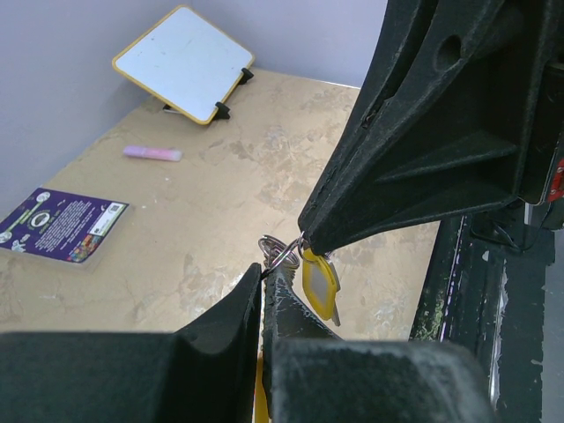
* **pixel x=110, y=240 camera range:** 56 centimeters
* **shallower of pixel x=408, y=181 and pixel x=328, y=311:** Pixel x=408, y=181
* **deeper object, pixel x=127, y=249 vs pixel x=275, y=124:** Pixel x=275, y=124
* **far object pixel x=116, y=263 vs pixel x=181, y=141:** Pixel x=181, y=141
